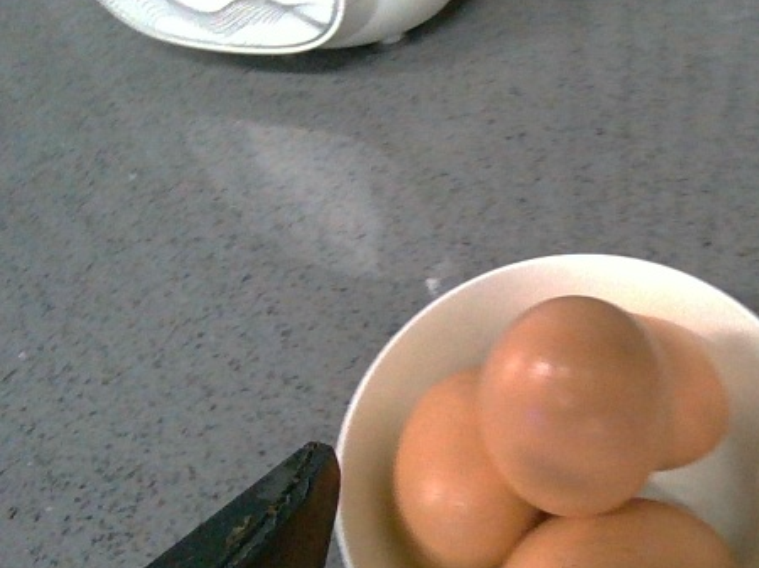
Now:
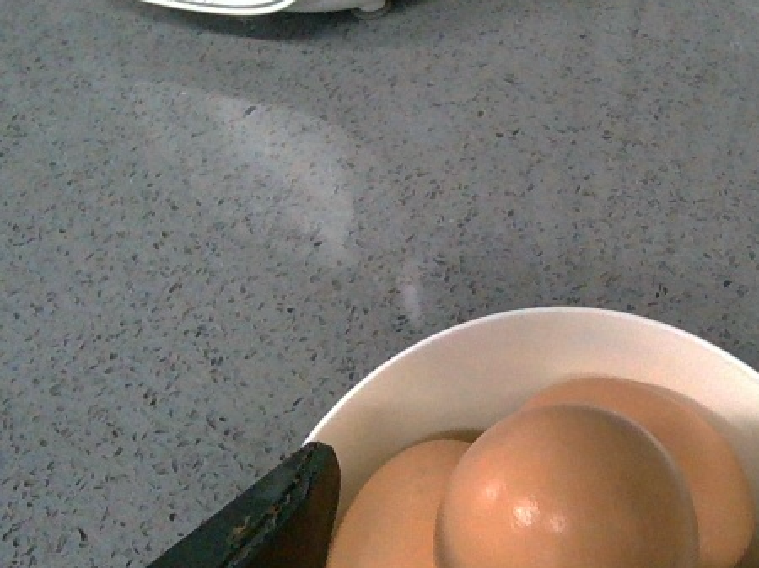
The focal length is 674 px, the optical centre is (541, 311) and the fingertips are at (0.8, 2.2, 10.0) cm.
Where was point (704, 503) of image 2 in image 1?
[685, 394]
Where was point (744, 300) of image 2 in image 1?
[723, 257]
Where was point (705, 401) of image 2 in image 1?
[687, 324]
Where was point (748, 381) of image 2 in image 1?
[719, 303]
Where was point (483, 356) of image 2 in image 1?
[499, 303]
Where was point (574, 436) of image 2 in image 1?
[576, 314]
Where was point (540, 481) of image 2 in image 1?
[552, 344]
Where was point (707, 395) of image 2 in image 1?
[688, 318]
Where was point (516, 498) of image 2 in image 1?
[536, 358]
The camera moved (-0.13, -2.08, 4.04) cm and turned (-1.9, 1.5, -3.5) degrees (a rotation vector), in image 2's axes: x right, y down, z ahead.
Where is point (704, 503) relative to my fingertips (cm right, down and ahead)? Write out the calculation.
Same point in image 1: (685, 394)
Lens distortion: small
Corrected for the turn = (685, 394) rotated by (1.9, -1.5, 3.5) degrees = (662, 379)
Parallax in y = 379 - 503 = -124 px
Pixels from centre = 379 - 311 = 68 px
Depth = (focal length × move down - pixels from centre × move ahead) / parallax = (674 × (-2.08) - 68 × 4.04) / (-124) = (-1401.92 - 274.72) / (-124) = -1676.64 / (-124) = 13.5 cm
Right of the camera = (x - centre x) × depth / focal length = (704 - 541) × 13.5 / 674 = 3.3 cm
Down from the camera = (y - centre y) × depth / focal length = (503 - 311) × 13.5 / 674 = 3.8 cm
From the fingertips = (right, down, depth) - fingertips = (3.3, 3.8, 13.5) - (0.8, 2.2, 10.0) = (2.5, 1.6, 3.5) cm
Between the fingers? no
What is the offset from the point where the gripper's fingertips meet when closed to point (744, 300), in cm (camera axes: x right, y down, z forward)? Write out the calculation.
Same point in image 1: (723, 257)
Lens distortion: small
Corrected for the turn = (723, 257) rotated by (1.9, -1.5, 3.5) degrees = (708, 246)
Parallax in y = 246 - 300 = -54 px
Pixels from centre = 246 - 311 = -65 px
Depth = (focal length × move down - pixels from centre × move ahead) / parallax = (674 × (-2.08) - (-65) × 4.04) / (-54) = (-1401.92 - (-262.6)) / (-54) = -1139.32 / (-54) = 21.1 cm
Right of the camera = (x - centre x) × depth / focal length = (744 - 541) × 21.1 / 674 = 6.4 cm
Down from the camera = (y - centre y) × depth / focal length = (300 - 311) × 21.1 / 674 = -0.3 cm
From the fingertips = (right, down, depth) - fingertips = (6.4, -0.3, 21.1) - (0.8, 2.2, 10.0) = (5.6, -2.5, 11.1) cm
Between the fingers? no
